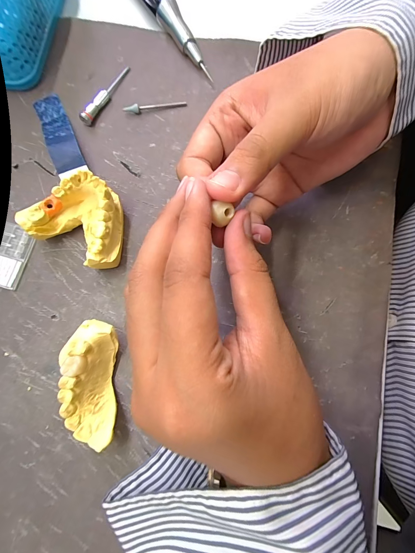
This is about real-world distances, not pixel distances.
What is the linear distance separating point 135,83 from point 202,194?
175 millimetres

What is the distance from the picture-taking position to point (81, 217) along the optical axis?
0.177m

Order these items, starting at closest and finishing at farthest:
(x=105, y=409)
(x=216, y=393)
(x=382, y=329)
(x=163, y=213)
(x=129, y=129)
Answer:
1. (x=216, y=393)
2. (x=163, y=213)
3. (x=105, y=409)
4. (x=382, y=329)
5. (x=129, y=129)

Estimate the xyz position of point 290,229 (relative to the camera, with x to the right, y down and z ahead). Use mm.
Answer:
(61, -35, 192)

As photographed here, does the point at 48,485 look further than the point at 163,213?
Yes

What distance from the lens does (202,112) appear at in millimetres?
209

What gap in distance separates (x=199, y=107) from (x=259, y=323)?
0.189 m

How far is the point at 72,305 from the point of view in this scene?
180mm

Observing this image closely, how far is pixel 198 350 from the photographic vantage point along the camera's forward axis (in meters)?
0.079

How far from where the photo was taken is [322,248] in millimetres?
190

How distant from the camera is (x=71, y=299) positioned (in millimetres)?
181

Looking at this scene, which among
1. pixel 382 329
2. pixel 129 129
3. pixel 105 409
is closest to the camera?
pixel 105 409

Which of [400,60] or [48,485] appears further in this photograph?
[48,485]

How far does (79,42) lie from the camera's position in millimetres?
217

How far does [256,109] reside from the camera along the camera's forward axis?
5.00 inches

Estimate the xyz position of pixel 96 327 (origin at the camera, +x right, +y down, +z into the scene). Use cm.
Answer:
(-6.8, 3.1, 16.0)

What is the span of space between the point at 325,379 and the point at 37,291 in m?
0.206

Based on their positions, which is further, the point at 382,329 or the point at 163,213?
the point at 382,329

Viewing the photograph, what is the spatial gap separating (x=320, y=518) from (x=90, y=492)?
0.454ft

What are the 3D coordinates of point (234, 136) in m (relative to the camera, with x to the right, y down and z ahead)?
(0.014, -0.073, 0.136)

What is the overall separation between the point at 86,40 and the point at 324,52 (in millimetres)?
208

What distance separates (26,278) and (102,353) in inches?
3.13

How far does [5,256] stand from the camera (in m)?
0.180
